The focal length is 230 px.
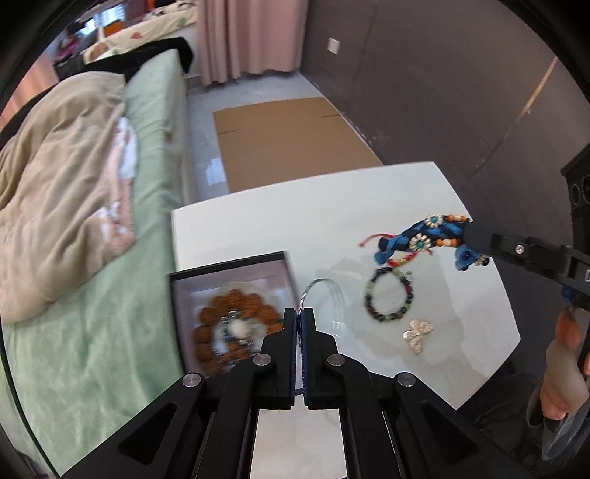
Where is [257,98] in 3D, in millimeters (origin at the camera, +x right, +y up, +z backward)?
(-232, 935, -1099)

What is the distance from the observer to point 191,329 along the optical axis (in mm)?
185

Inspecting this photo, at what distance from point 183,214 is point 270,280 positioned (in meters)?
0.14

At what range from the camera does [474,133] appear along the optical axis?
0.46 meters

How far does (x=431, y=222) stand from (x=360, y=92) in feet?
3.58

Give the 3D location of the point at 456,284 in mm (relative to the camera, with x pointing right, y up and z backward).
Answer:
(220, -39, -256)

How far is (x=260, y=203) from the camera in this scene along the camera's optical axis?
0.900ft

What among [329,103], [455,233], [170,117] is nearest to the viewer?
[455,233]

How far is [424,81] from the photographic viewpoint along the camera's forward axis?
527mm

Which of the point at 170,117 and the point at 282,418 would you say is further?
the point at 170,117

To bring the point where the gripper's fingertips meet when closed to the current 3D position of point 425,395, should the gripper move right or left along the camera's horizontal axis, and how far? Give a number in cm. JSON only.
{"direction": "right", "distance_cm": 4.3}

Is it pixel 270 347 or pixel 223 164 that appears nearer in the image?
pixel 270 347

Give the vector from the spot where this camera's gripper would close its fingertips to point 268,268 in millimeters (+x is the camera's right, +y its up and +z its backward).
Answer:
(-25, 24, -69)

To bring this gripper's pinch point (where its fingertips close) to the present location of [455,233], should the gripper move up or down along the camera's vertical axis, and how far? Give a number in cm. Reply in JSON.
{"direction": "up", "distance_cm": 5.0}

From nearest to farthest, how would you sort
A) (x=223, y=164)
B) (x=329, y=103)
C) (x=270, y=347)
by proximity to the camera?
1. (x=270, y=347)
2. (x=223, y=164)
3. (x=329, y=103)

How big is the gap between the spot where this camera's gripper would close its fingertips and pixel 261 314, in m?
0.08

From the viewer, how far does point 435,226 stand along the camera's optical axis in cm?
13.3

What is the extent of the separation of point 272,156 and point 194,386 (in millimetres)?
970

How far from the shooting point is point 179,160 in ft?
1.49

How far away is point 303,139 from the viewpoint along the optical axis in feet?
3.18

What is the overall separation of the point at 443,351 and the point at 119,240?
0.42m

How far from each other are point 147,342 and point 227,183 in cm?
74.8

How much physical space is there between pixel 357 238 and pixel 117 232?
30.4cm

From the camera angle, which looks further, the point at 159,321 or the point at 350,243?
the point at 350,243

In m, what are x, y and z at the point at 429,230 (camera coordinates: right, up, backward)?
(0.090, 0.018, -0.134)

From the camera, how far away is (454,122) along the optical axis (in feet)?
1.67

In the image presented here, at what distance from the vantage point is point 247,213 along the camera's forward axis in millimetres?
267
